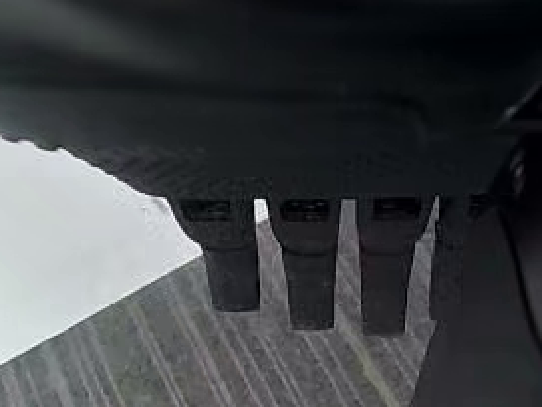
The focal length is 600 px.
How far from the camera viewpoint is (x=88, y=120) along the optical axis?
69 mm

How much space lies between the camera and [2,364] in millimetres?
677

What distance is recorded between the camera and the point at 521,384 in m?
0.057

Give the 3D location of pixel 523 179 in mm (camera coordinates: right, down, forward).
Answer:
(26, -3, 60)

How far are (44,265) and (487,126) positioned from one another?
65.7 centimetres

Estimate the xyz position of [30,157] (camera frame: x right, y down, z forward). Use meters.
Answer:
(-0.199, -0.034, 0.552)

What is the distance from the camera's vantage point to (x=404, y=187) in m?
0.076

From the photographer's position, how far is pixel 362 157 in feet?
0.231

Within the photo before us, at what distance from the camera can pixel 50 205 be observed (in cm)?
60.3

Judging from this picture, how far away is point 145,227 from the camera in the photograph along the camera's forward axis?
67.2 centimetres

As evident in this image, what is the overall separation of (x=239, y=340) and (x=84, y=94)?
597mm

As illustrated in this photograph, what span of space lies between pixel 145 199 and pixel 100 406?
0.729 ft

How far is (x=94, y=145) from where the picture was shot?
0.245 feet

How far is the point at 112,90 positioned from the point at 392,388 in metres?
0.567

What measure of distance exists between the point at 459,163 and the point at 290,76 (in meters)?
0.023

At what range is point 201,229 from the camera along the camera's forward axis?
0.116 m

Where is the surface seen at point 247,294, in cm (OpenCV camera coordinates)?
(-0.6, 2.2, 14.5)
